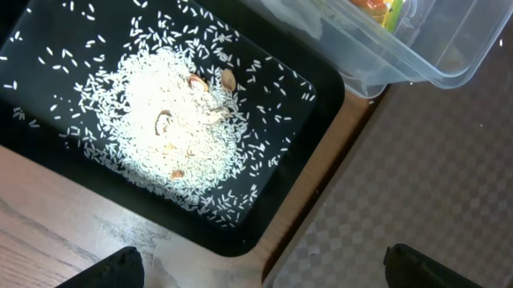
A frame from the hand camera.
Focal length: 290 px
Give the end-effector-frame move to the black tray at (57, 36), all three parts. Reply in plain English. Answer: 16.8 cm left, 6.0 cm up and 18.4 cm forward, relative to the hand.
